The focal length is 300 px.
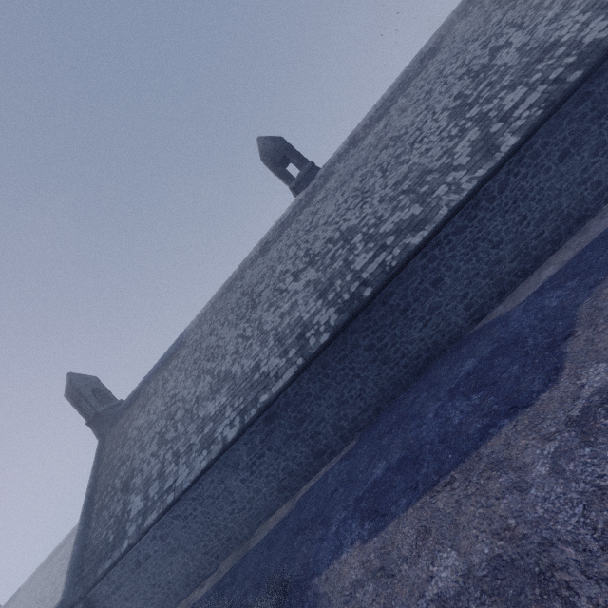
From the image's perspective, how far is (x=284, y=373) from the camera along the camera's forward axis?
34.0ft

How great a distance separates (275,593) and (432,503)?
3911 mm

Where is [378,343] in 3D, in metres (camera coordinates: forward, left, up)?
(9.63, -2.36, -1.25)

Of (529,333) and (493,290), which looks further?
(493,290)

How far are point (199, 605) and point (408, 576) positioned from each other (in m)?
8.30

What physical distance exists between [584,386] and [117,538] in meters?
16.6

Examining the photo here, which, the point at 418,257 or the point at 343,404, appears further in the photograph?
the point at 343,404

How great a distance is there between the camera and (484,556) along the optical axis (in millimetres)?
3596

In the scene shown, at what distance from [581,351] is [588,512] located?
2.69 metres

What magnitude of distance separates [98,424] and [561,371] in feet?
74.2

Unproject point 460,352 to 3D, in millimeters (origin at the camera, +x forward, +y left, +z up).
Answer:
(8492, -4366, -1367)

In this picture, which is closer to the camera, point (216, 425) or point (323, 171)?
point (216, 425)

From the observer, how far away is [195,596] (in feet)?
35.2

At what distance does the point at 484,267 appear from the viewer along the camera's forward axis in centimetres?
891

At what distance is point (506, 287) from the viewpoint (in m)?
8.83

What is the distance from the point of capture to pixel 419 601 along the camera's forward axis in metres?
3.81

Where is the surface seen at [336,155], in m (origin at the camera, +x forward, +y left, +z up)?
(15.73, -1.70, 7.69)

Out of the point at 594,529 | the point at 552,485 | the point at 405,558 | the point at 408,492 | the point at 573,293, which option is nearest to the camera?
the point at 594,529

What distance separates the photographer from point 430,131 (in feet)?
37.4

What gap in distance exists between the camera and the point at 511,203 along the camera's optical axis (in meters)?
8.68

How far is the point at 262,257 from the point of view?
1611 centimetres

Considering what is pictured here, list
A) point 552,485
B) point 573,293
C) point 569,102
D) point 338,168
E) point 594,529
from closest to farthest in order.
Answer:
point 594,529 < point 552,485 < point 573,293 < point 569,102 < point 338,168

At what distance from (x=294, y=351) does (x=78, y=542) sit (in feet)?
47.5
